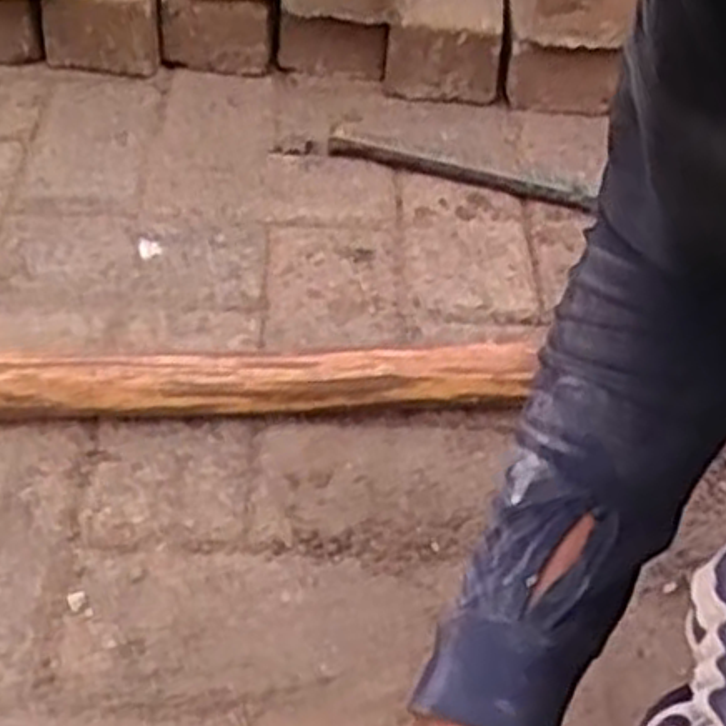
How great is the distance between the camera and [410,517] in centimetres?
72.5

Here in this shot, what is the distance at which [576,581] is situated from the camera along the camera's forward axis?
0.397 meters

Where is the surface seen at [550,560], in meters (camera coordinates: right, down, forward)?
(0.065, 0.068, 0.399)

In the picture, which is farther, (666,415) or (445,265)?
(445,265)

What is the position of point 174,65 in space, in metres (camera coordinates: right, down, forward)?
(-0.184, -0.290, 1.092)

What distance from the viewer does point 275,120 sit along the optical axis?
104.7 cm

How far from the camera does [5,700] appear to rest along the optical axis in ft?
2.039

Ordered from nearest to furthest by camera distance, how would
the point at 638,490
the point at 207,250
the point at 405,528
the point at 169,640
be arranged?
the point at 638,490 < the point at 169,640 < the point at 405,528 < the point at 207,250

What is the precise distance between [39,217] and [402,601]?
0.458 meters

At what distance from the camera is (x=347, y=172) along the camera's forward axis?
3.233 feet

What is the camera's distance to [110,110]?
3.450 feet

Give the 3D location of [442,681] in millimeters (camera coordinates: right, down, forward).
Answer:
(27, 109, 393)

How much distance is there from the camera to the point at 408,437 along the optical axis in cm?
77.5

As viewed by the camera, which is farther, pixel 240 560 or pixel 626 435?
pixel 240 560

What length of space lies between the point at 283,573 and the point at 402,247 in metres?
0.332

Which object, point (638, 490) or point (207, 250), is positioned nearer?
point (638, 490)

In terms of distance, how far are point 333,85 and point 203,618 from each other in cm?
60.5

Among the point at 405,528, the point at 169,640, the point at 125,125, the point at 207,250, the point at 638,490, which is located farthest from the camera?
the point at 125,125

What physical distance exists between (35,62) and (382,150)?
1.216ft

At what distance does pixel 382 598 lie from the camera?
68.0cm

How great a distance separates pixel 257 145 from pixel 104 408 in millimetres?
363

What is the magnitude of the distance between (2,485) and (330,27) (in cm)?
54.4

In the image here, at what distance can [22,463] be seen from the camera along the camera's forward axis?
73.1cm
